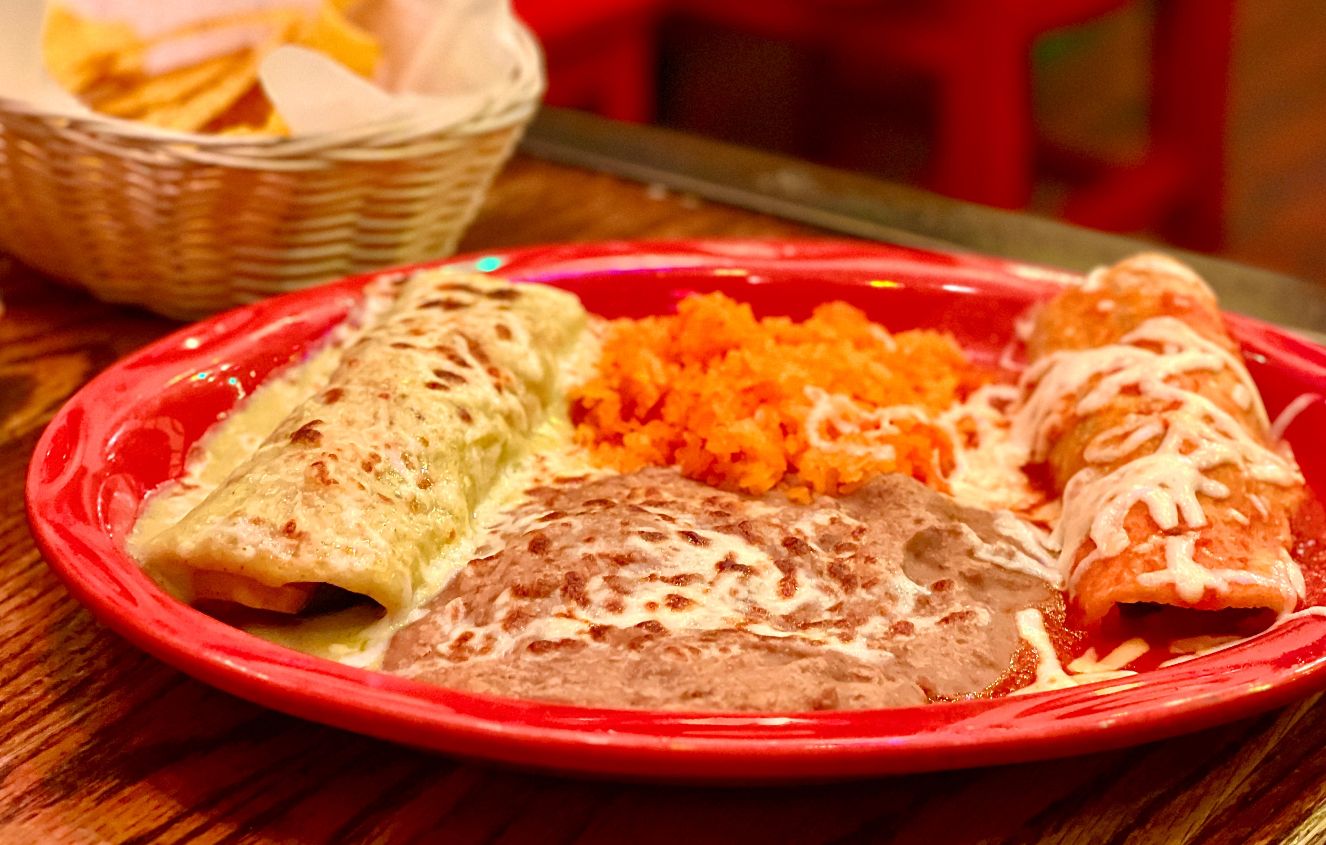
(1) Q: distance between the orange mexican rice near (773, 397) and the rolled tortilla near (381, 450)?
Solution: ~4.0 in
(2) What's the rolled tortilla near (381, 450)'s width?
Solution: ~1.8 in
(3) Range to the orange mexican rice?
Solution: ~18.9 in
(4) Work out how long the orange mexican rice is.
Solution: ~4.0 in
